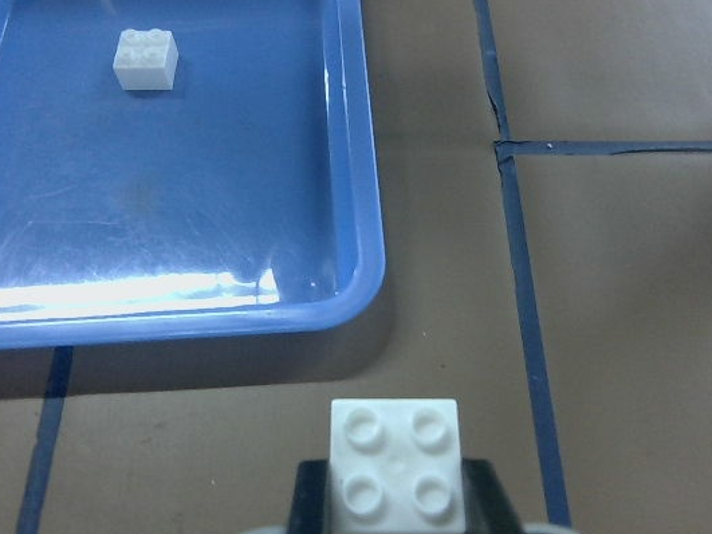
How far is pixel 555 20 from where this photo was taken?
0.43 meters

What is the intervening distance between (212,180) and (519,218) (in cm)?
17.8

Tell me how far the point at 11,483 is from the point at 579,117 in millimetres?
368

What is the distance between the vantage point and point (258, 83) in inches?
15.76

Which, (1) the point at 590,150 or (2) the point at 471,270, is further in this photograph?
(1) the point at 590,150

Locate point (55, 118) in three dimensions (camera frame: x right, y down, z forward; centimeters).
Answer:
(-18.7, -9.2, 38.7)

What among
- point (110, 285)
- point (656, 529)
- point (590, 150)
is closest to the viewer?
point (656, 529)

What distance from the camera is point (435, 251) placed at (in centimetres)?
34.2

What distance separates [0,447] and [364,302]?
0.609ft

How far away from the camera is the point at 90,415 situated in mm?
299

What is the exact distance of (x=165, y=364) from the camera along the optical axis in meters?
0.31

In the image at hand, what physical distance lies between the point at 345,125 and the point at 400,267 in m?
0.09

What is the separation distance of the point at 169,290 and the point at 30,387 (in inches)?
3.22

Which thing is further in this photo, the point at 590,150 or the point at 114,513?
the point at 590,150

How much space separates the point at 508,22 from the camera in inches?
16.84

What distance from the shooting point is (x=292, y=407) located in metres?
0.30

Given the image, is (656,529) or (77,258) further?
(77,258)

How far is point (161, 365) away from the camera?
0.31m

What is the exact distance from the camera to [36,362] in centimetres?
31.2

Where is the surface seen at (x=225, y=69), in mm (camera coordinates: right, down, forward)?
(-85, -129, 407)

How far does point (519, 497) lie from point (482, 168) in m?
0.18

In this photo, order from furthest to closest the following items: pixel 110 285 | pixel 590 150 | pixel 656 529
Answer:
pixel 590 150, pixel 110 285, pixel 656 529

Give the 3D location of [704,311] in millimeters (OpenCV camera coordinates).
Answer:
(180, 23, 324)
